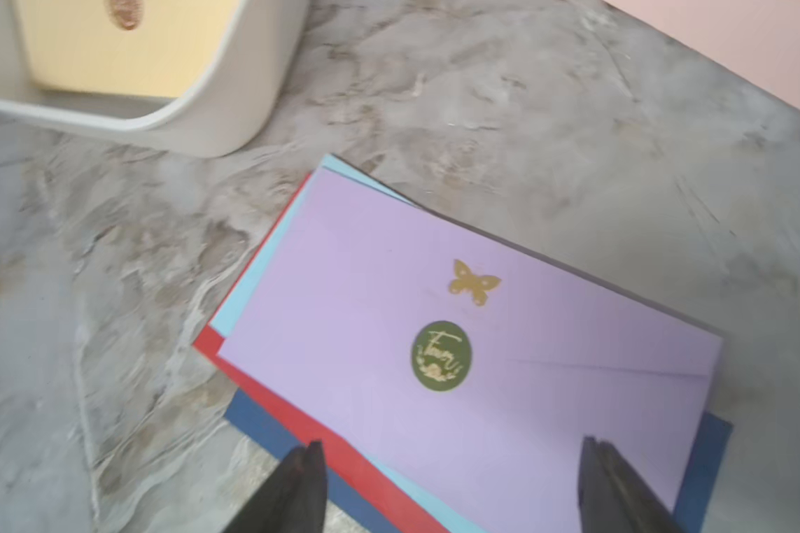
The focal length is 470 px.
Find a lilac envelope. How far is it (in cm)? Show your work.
Position in the image: (481, 364)
Opposite edges: (269, 265), (679, 481)
Apparent span = √((679 − 269)² + (481 − 265)²) = 463 px
True span ≈ 21.9 cm
Distance = focal length × true span ÷ apparent span = 470 × 21.9 ÷ 463 = 22.2 cm
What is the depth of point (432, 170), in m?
0.26
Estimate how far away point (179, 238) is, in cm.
29.2
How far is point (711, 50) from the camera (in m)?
0.24
